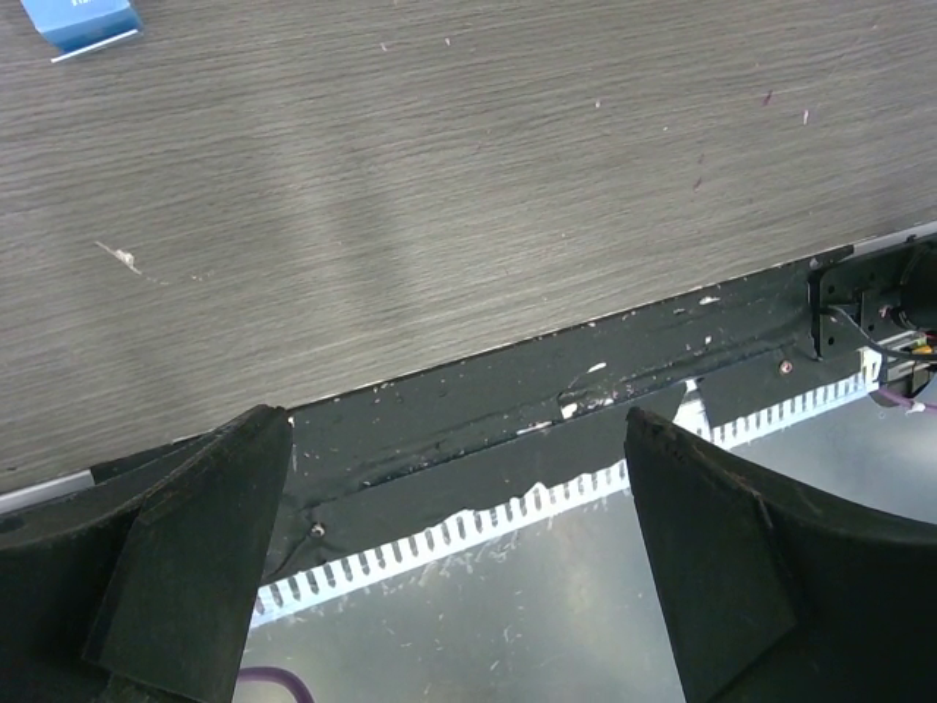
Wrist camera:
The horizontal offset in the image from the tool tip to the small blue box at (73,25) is 15.5cm left.
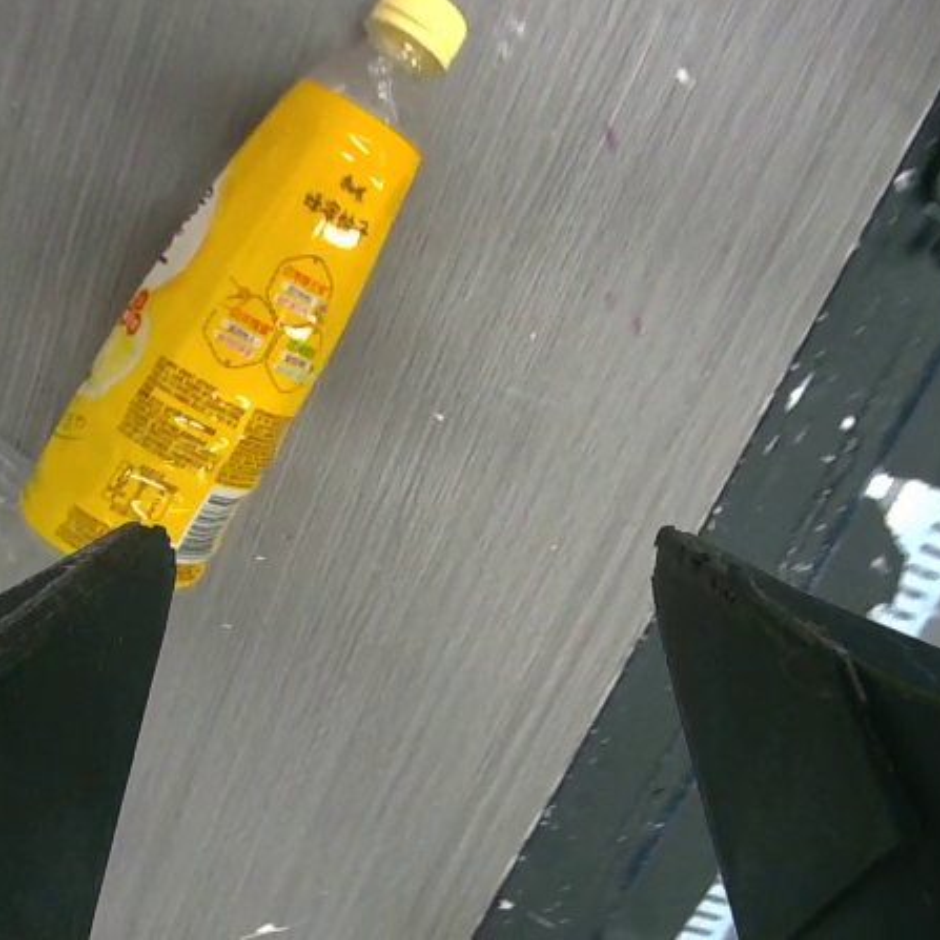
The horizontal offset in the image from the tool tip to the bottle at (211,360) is 6.3cm left.
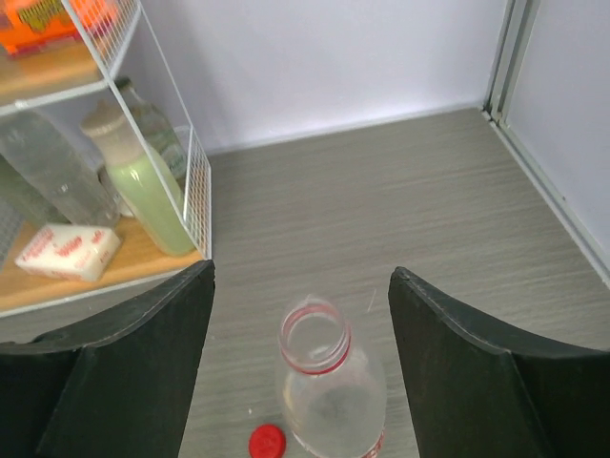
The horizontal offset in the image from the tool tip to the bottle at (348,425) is 2.6cm right.
